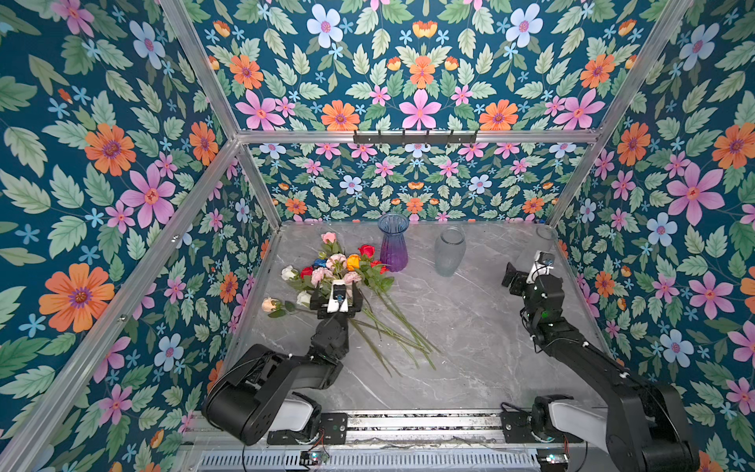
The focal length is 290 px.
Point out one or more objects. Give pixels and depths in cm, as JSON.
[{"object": "aluminium base rail", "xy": [416, 441], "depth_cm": 73.4}, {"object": "aluminium back crossbar", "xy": [418, 138], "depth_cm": 94.3}]
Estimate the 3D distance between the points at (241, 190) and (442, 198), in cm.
74.8
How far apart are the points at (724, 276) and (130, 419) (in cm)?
128.6
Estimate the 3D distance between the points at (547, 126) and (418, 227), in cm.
58.0
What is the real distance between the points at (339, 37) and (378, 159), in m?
0.373
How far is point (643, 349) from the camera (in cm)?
80.8
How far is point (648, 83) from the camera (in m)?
0.789
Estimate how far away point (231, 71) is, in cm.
80.8
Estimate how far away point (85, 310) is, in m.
0.520
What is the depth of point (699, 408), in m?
0.660
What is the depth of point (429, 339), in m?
0.907
